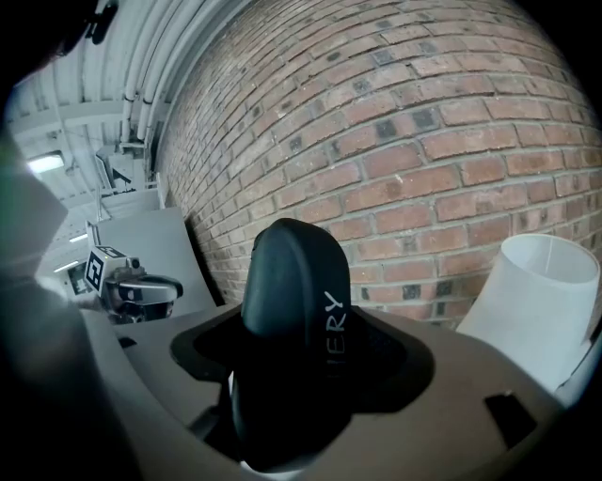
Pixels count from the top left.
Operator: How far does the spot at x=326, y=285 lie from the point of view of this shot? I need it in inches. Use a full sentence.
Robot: The distance between the lens and the spot at x=326, y=285 is 3.5 in.
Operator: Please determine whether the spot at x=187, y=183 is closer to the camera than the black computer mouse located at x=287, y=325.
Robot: Nope.
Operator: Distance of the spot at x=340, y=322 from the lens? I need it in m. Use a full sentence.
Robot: The camera is separated from the spot at x=340, y=322 by 0.085 m.
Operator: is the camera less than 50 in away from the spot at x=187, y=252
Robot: Yep.
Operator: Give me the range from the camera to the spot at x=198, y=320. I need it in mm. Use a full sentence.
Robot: From the lens, the spot at x=198, y=320 is about 66 mm away.
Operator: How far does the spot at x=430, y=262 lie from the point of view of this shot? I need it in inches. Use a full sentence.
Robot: The spot at x=430, y=262 is at a depth of 9.2 in.
